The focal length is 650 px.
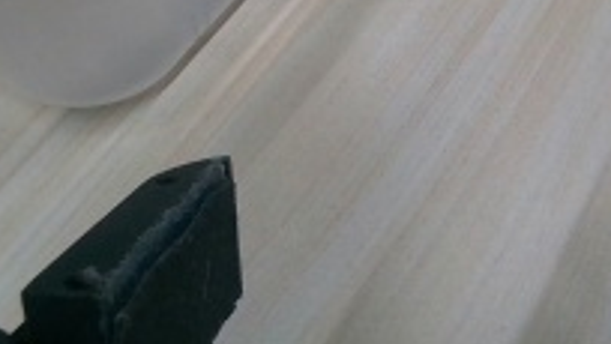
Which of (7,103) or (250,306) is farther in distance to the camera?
(7,103)

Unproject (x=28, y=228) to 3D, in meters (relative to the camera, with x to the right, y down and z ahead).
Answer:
(-0.058, 0.012, 0.153)

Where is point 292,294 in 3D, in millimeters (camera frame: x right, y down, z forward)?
(-2, 25, 139)

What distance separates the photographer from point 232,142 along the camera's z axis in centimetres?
15.8

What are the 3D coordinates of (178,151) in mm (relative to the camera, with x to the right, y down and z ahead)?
(-28, -5, 158)

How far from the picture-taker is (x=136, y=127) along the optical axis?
0.533 feet

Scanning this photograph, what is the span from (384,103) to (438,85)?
14 mm

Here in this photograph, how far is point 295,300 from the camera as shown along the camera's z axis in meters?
0.14

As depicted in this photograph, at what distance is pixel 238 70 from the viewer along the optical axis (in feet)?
0.55

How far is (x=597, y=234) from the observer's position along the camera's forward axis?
136 millimetres

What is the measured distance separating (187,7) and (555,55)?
9.0 cm

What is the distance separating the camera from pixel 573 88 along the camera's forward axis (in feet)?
0.51

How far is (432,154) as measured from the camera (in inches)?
5.92

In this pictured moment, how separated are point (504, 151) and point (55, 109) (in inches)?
4.20

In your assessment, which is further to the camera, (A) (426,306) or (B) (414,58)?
(B) (414,58)

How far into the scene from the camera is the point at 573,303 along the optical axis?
5.13 inches

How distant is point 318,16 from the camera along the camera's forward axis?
0.17 m

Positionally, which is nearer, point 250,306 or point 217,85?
point 250,306

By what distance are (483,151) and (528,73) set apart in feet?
0.09

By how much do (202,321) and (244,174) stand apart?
72 mm
